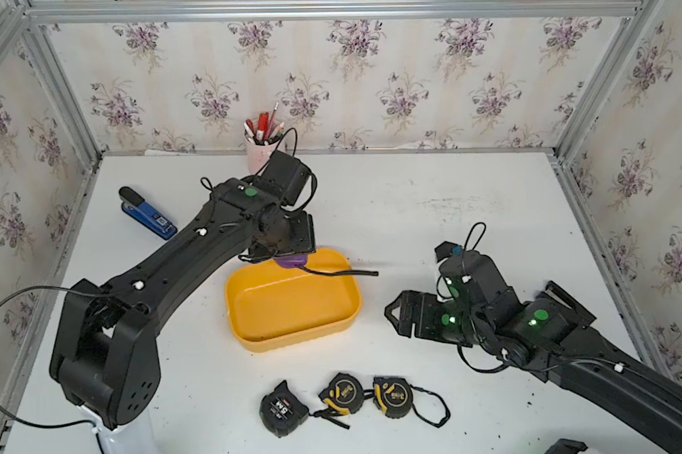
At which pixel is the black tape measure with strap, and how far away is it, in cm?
(282, 413), 80.0 cm
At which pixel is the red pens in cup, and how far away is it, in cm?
(265, 132), 114.0 cm
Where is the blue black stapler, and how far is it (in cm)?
(133, 204), 106.8 cm
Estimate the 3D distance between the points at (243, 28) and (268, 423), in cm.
75.6
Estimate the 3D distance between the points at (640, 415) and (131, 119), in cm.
111.3
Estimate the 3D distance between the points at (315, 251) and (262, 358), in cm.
24.4
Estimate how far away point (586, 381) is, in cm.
51.6
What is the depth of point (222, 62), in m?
1.08
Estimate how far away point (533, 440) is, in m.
0.82
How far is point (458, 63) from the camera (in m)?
1.10
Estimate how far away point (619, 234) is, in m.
1.08
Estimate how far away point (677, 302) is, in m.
0.92
